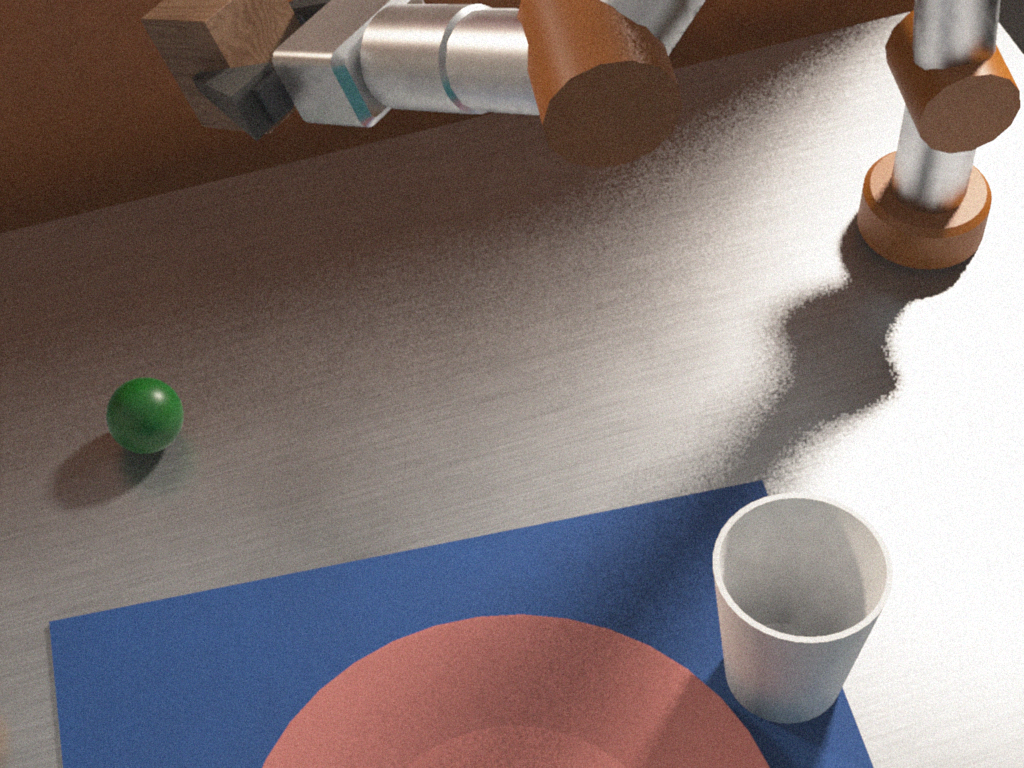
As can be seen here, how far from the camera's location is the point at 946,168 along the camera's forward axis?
1135mm

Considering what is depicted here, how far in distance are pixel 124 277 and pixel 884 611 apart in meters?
0.497

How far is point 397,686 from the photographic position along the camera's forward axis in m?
0.986

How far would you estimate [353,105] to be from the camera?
90.7cm

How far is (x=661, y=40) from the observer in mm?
813

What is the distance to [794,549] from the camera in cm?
98.0

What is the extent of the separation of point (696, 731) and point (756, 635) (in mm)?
79

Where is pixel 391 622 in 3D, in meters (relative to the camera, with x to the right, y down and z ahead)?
(-0.063, 0.126, 1.028)

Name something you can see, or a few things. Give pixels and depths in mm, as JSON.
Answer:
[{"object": "cup", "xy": [797, 592], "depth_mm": 1001}]

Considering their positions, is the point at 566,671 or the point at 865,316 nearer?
the point at 566,671

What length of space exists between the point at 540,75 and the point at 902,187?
1.374 feet

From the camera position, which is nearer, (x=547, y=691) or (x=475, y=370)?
(x=547, y=691)

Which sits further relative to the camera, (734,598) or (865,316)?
(865,316)

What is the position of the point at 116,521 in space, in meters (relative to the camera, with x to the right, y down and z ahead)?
(-0.218, 0.076, 1.074)

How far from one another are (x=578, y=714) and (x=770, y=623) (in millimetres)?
115

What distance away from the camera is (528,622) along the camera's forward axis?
1.003 metres

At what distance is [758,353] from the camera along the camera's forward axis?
1.144 meters

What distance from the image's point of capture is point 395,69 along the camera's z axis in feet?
2.894
